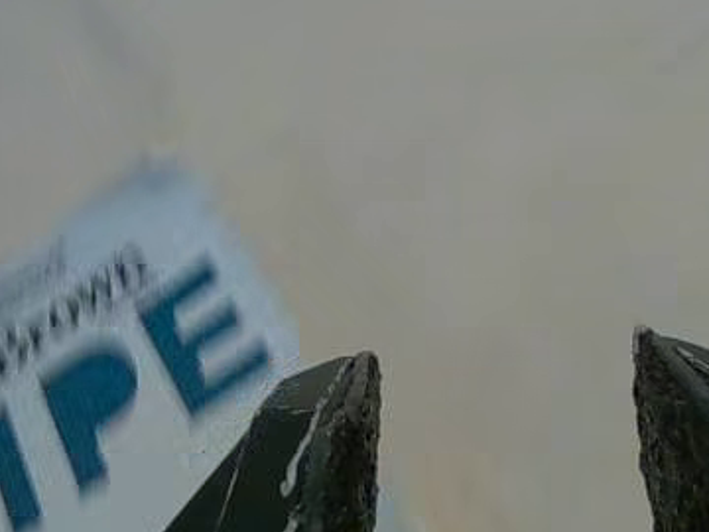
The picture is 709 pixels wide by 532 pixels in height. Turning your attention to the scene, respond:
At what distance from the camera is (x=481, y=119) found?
1.000ft

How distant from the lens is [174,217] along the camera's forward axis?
0.722 feet

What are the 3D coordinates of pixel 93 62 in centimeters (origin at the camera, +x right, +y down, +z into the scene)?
(-11.0, -8.6, 35.8)

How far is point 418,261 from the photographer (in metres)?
0.254

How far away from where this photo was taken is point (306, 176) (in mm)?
289

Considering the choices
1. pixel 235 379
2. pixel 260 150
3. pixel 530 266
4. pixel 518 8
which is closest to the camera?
pixel 235 379

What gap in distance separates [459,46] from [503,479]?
8.24 inches

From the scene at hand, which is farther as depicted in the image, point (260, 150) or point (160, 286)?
point (260, 150)

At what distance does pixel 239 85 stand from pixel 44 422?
182mm

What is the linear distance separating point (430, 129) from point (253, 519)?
0.812 ft

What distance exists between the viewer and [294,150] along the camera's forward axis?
0.988 ft

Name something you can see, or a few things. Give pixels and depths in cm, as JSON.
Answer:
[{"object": "book", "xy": [10, 473], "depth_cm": 18.8}]

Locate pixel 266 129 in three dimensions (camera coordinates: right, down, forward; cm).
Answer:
(-3.2, -5.1, 31.2)

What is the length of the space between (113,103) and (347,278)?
14.3 centimetres

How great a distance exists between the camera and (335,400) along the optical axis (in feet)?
0.287

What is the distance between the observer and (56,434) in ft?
0.615

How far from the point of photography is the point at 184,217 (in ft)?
0.720

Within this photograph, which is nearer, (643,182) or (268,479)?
(268,479)
